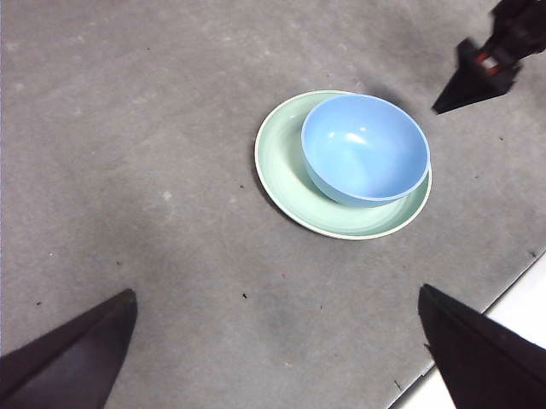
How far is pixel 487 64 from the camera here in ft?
1.22

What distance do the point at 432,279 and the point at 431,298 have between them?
1.035 ft

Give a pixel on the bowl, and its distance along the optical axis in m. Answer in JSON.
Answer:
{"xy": [364, 144], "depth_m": 0.459}

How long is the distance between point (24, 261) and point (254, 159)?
249 millimetres

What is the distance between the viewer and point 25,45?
0.49m

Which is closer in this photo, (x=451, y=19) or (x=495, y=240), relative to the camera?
(x=495, y=240)

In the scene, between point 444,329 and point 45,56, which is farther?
point 45,56

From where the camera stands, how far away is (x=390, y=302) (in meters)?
0.38

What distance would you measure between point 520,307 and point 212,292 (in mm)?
312

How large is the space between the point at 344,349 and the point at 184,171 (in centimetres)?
24.7

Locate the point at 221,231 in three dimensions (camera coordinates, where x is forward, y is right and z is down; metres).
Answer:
(0.400, -0.060, 0.027)

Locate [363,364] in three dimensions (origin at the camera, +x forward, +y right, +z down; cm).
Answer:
(35.2, 7.6, 14.5)

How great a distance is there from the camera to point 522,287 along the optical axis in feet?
1.34

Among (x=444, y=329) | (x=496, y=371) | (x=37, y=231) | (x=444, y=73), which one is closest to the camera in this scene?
(x=496, y=371)

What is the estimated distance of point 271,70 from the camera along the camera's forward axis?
0.52 meters

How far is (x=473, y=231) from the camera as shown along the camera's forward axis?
43.5cm

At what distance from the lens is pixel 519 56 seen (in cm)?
35.9

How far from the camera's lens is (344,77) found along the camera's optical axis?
1.739ft
